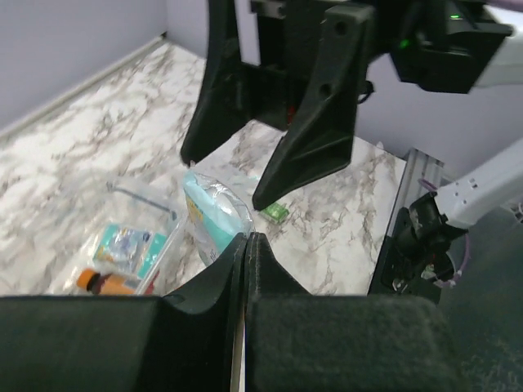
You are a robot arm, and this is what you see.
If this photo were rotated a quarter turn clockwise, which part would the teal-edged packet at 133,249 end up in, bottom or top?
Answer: Top.
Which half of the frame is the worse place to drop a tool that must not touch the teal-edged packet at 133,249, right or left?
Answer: Left.
